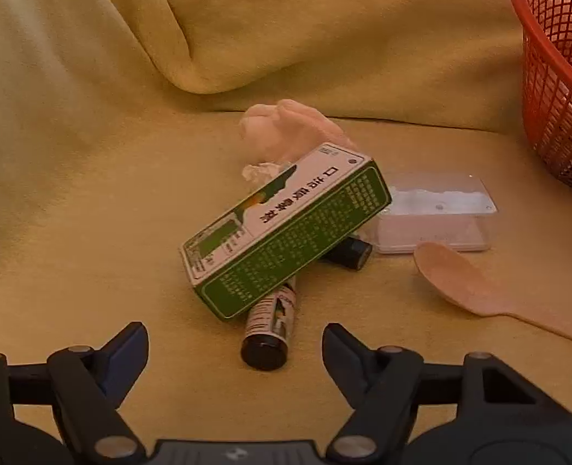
[request] Depth to the pink spoon near [482, 294], please. Answer in centimetres.
[reply] 22.3 cm
[request] How far from the camera would you say the small dark bottle near [272, 327] is, in centimetres?
[reply] 19.9 cm
[request] Along the viewing direction, how far away is pixel [71, 260], in centimetres?
[reply] 26.8 cm
[request] What's the depth of pixel [52, 296] in this frame, in centimetres?
[reply] 24.2 cm
[request] How far away does pixel [378, 156] sit from the point where this was shot, in centimetres?
[reply] 36.2 cm
[request] Compute the norm of the vector from the small dark bottle near [272, 327] to the pink spoon near [482, 294]. Answer in centimetres.
[reply] 12.7 cm
